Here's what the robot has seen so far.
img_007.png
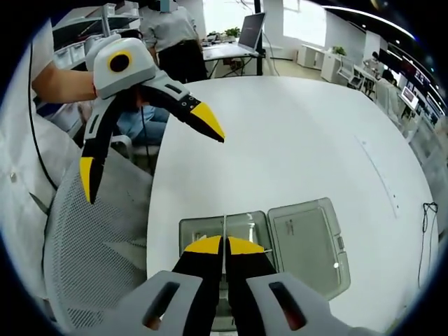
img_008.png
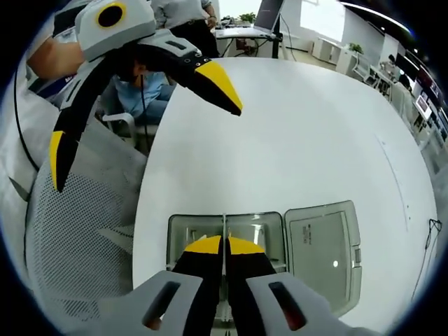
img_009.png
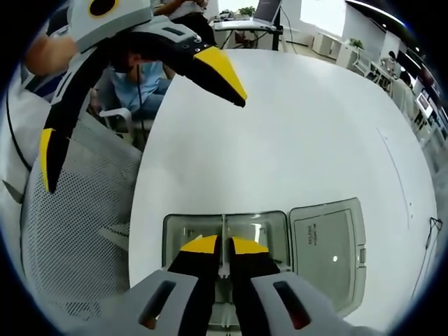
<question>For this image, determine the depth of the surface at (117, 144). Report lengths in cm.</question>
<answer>18.6</answer>
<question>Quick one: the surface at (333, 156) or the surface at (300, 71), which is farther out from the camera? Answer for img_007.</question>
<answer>surface at (300, 71)</answer>
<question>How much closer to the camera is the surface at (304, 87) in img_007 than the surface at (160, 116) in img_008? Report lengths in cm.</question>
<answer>22.6</answer>
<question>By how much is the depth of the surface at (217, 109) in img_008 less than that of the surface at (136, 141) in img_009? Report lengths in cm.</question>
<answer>56.4</answer>
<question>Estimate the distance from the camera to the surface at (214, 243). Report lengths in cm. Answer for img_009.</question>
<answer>9.4</answer>
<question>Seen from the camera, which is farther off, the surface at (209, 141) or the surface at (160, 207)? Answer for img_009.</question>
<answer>surface at (209, 141)</answer>
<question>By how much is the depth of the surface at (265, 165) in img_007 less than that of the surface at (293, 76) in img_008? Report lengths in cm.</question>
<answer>10.1</answer>
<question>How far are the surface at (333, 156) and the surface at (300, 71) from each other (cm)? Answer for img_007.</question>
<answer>393.1</answer>
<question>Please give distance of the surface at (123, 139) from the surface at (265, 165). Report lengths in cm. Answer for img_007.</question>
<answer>77.4</answer>
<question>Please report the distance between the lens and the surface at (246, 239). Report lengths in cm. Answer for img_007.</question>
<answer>20.1</answer>
